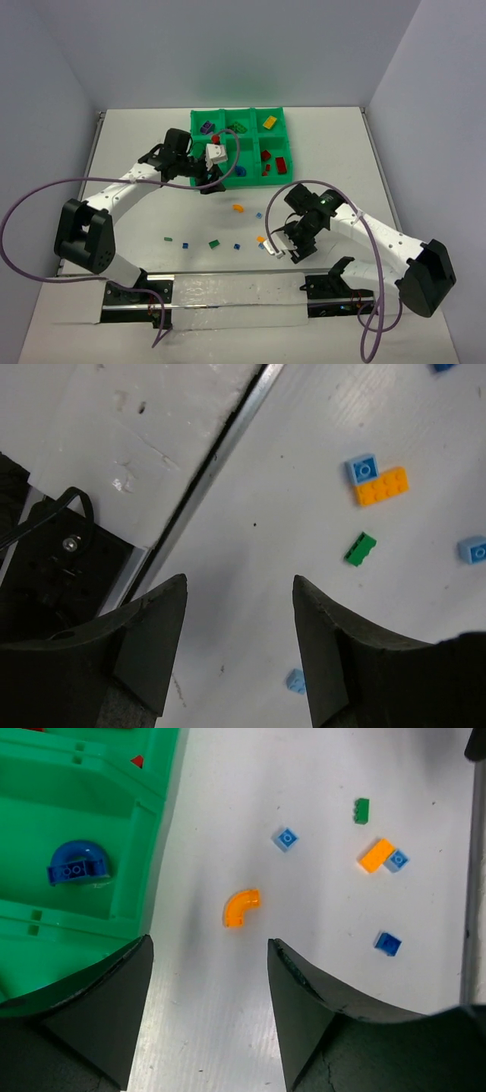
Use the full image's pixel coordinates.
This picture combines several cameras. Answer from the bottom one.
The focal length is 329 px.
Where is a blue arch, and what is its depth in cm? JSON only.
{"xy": [78, 863], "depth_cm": 27.5}
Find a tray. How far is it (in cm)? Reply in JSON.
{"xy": [5, 819], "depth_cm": 29.6}
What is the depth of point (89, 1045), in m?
0.08
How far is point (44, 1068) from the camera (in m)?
0.06
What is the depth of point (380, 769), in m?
0.33
